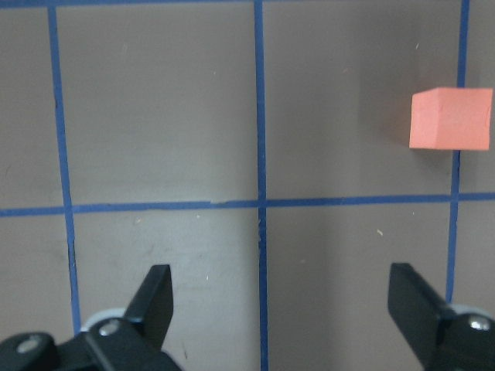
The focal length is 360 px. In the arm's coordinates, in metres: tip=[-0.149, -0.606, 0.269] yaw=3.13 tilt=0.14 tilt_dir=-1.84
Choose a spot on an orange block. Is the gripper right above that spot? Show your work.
Orange block: pixel (449, 116)
Where the gripper would land: (260, 198)
Offset right in the image ~ 0.200 m
Offset up in the image ~ 0.092 m
Image right, in the arm's axes = (cos(yaw), sin(yaw)) = (cos(3.13), sin(3.13)) = (-1.000, 0.012)
Image up, in the arm's axes = (-sin(yaw), cos(yaw)) = (-0.012, -1.000)
Move = offset right * image right + offset up * image up = 0.200 * (-1.000, 0.012) + 0.092 * (-0.012, -1.000) = (-0.201, -0.090) m
Target = tip + move = (-0.149, -0.606) + (-0.201, -0.090) = (-0.350, -0.696) m
Distance to move = sqrt((-0.201)**2 + (-0.090)**2) = 0.220 m
Lined up (within 0.02 m)? 0.220 >= 0.02, so no
